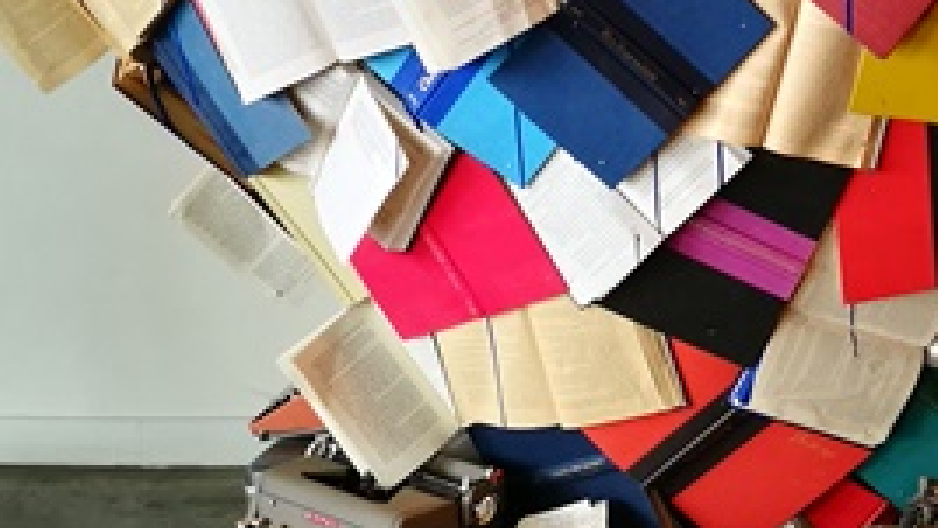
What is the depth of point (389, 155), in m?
2.404
